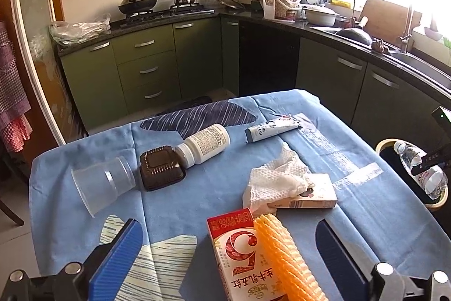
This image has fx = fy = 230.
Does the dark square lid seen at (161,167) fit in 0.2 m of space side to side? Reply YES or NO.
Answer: YES
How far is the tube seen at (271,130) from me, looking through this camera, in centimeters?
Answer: approx. 40.2 cm
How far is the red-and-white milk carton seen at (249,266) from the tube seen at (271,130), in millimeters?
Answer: approx. 256 mm
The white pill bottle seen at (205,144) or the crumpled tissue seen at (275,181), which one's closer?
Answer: the crumpled tissue
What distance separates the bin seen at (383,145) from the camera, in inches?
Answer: approx. 18.6 in
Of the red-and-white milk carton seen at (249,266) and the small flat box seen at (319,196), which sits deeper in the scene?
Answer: the small flat box
